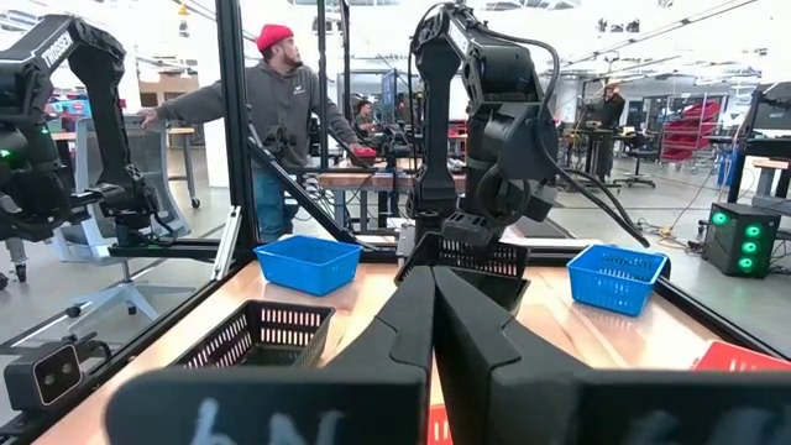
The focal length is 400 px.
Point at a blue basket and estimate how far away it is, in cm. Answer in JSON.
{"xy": [309, 265], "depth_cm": 62.8}
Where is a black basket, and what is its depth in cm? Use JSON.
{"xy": [501, 260], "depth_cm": 67.6}
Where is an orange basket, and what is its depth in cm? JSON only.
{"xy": [726, 357], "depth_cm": 37.5}
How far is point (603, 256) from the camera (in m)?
0.685
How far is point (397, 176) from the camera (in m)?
2.167
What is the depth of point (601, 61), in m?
4.944
